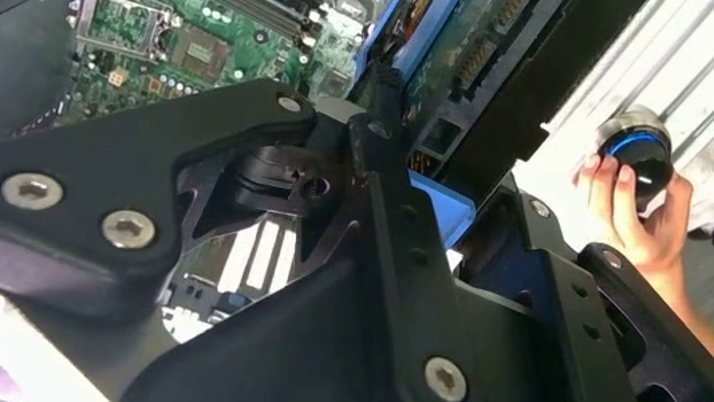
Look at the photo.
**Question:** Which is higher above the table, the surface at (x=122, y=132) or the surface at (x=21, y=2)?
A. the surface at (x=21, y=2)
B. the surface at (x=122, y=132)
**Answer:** B

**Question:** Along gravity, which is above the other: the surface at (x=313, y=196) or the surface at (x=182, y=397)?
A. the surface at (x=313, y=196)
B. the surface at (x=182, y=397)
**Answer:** B

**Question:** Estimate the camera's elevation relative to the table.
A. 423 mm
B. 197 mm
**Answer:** A

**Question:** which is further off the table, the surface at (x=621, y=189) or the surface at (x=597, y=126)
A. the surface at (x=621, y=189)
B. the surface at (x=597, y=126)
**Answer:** A

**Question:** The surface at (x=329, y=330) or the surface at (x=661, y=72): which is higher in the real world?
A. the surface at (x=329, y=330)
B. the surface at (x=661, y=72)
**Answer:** A

